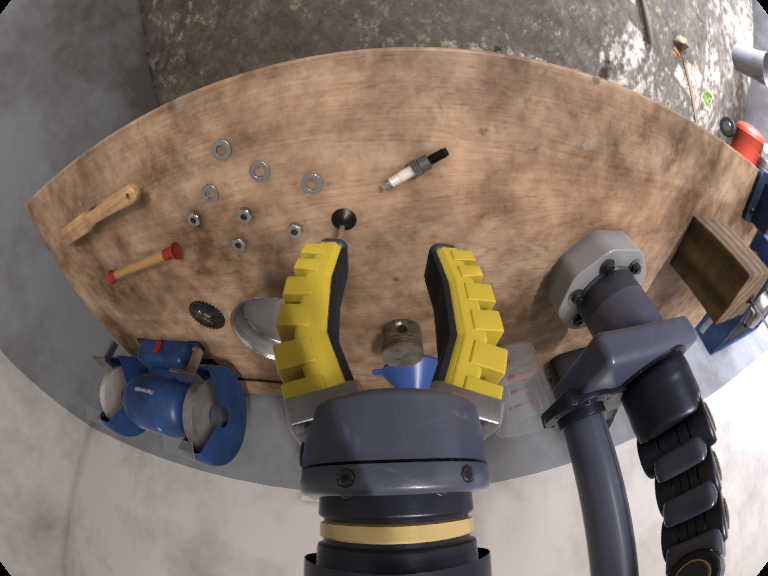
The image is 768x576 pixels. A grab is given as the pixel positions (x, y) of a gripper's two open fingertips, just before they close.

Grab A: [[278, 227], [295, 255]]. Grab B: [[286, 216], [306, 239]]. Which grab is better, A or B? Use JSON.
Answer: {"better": "B", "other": "misses"}

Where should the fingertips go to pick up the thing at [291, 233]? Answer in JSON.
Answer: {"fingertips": [[286, 212], [303, 243]]}

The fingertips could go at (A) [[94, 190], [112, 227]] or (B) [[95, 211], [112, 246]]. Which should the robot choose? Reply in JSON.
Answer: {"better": "A", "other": "finger_hits_object"}

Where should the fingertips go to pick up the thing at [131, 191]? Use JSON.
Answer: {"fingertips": [[92, 195], [108, 223]]}

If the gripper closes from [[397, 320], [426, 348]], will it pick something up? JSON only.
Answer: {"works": true}

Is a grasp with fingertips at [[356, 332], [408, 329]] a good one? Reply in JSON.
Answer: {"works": false, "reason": "finger_hits_object"}

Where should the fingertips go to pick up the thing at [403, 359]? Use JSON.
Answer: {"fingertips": [[374, 340], [428, 337]]}

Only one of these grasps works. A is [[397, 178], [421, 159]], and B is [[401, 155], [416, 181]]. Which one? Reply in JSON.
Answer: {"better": "B", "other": "too_narrow"}

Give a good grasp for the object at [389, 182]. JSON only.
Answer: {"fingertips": [[404, 150], [422, 182]]}

